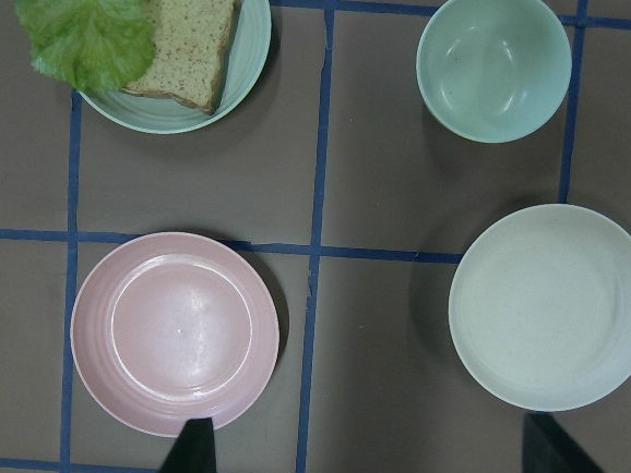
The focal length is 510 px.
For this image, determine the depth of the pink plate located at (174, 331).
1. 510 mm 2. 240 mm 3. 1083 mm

1.

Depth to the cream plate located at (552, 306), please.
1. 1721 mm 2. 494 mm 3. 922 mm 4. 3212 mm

2.

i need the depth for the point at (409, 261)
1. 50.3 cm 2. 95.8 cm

1.

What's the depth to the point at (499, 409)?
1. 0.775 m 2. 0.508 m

2.

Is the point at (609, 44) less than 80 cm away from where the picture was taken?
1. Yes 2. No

1.

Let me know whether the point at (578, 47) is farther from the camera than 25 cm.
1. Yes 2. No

1.

